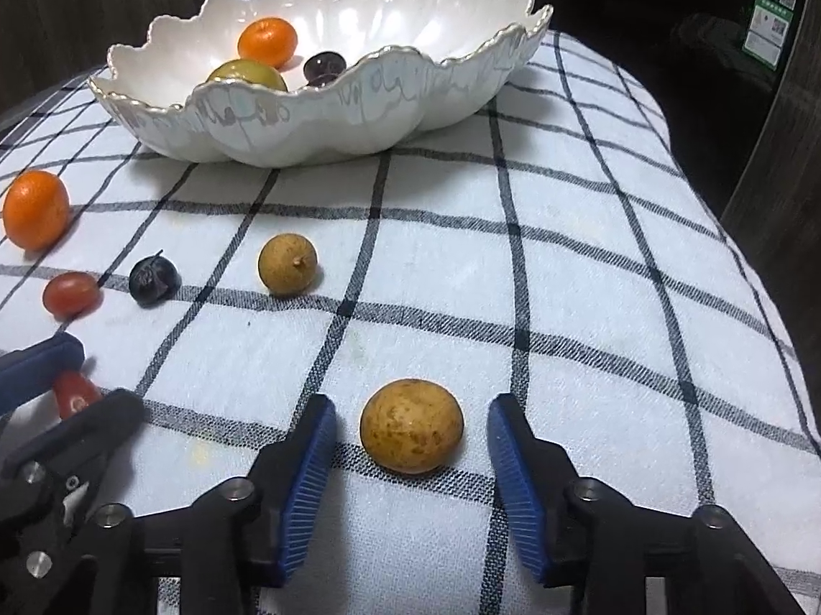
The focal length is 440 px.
Subtracting the camera distance of the speckled tan longan from that of the dark fruit at pixel x=323, y=66, is the result positive or negative?
[A] positive
[B] negative
Answer: [A]
If detections are sorted by top-left-origin y in descending order, which comes first, the dark fruit at pixel x=323, y=66 or the speckled tan longan?
[A] the speckled tan longan
[B] the dark fruit
Answer: [A]
